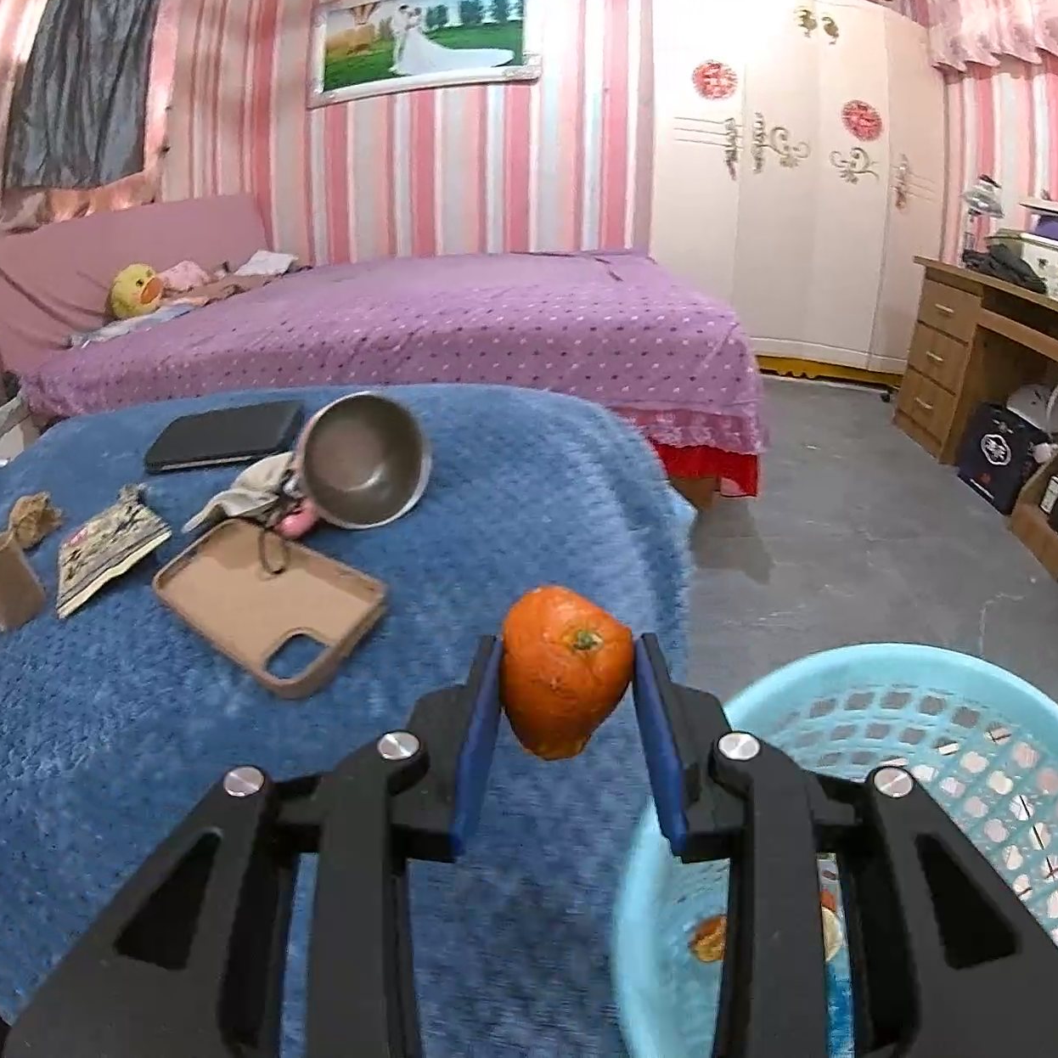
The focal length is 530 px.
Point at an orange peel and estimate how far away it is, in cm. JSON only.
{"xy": [565, 672], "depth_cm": 10.7}
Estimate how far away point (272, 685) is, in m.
0.186
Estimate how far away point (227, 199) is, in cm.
208.6
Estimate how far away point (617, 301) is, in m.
1.023
